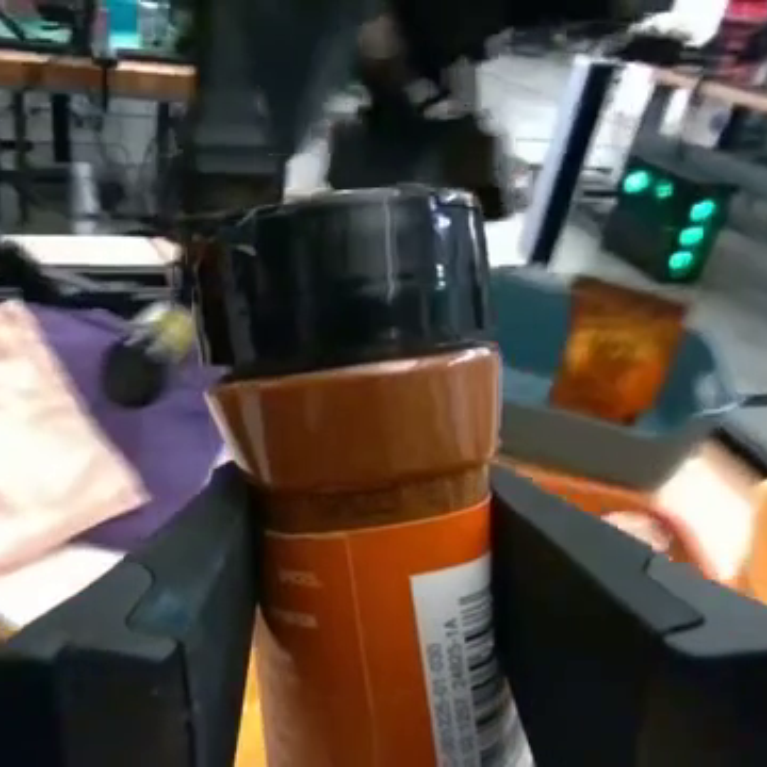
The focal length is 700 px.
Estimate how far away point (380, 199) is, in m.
0.08
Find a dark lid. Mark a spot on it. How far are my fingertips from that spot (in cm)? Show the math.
Where the fingertips would meet: at (360, 502), depth ≈ 10.9 cm
Dark lid: at (344, 273), depth ≈ 8.3 cm
Ahead = object depth - fingertip depth = 8.3 - 10.9 = -2.6 cm
Right of the fingertips ≈ -0.4 cm
Down from the fingertips ≈ -3.2 cm
Straight-line distance = √(ahead² + right² + down²) = √((-2.6)² + (-0.4)² + (-3.2)²) = 4.1 cm
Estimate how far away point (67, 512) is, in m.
0.37
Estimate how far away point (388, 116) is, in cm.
24.7
